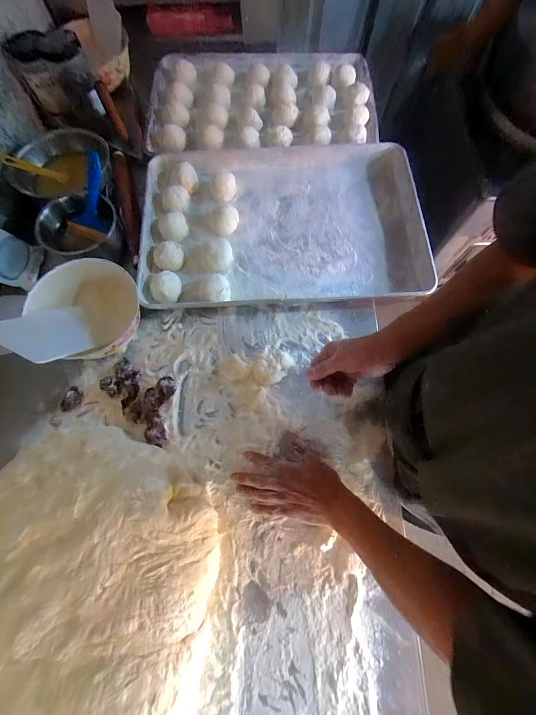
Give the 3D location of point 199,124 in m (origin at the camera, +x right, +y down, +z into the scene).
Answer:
(-0.180, -0.612, 0.783)

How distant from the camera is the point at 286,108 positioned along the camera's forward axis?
0.77m

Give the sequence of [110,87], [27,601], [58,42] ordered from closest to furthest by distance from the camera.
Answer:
[27,601] → [58,42] → [110,87]

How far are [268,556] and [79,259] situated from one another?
2.067ft

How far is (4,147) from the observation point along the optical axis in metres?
0.65

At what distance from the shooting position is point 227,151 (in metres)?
0.72

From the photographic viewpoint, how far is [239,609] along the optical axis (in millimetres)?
463

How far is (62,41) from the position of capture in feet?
2.05

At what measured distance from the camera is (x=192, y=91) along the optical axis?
31.93 inches

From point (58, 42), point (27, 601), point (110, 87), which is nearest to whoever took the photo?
point (27, 601)

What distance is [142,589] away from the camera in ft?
1.38

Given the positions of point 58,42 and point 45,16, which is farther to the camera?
point 45,16

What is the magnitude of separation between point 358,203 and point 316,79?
39.3 centimetres

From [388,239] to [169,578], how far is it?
0.76m

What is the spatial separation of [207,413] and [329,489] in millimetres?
252

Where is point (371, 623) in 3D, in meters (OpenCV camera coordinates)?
(0.158, 0.406, 0.456)

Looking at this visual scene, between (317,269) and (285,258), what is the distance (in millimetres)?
75

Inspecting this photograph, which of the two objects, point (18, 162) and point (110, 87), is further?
point (110, 87)

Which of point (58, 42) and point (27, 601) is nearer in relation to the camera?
point (27, 601)

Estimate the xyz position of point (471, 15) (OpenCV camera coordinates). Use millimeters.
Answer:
(710, -1195, 1042)

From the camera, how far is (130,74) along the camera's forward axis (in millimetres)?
826

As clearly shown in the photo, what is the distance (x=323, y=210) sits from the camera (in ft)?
2.27

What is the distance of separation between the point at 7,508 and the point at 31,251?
0.51 m
